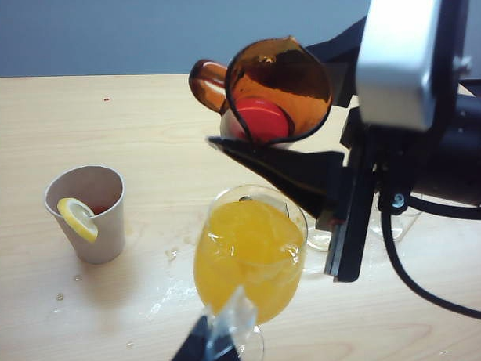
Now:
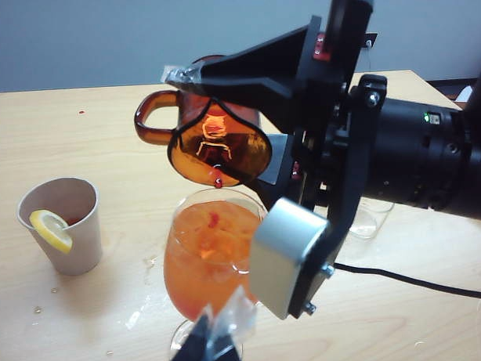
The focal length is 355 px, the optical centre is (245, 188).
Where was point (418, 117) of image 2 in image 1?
moved
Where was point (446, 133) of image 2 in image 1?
moved
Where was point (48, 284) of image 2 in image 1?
[70, 271]
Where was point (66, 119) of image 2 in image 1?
[91, 106]
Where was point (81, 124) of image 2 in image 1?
[105, 111]
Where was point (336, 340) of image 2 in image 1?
[359, 345]
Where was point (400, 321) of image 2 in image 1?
[426, 329]
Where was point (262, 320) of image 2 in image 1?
[282, 320]
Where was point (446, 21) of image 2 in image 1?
[477, 19]
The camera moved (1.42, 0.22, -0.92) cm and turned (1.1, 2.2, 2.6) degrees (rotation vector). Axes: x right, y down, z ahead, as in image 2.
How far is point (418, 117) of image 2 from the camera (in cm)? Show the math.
In image 1: it moved, so can't triangulate
Depth ≈ 18.5 cm
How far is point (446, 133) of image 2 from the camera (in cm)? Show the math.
In image 1: it moved, so can't triangulate
Depth ≈ 18.2 cm
